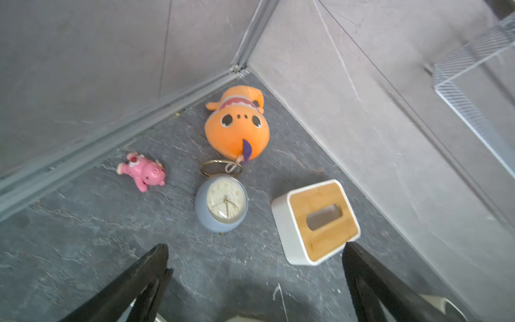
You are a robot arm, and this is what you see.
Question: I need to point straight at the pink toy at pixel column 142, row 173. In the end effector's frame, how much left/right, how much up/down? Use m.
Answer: left 0.170 m; down 0.056 m

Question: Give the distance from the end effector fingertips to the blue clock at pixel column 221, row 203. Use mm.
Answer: 197 mm

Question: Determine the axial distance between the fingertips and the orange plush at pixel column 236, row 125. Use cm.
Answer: 23.6 cm

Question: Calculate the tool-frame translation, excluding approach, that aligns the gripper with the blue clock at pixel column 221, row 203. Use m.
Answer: left 0.055 m; down 0.105 m

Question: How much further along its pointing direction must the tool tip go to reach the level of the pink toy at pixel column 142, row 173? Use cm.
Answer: 16.5 cm

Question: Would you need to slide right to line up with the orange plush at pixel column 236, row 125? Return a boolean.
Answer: false

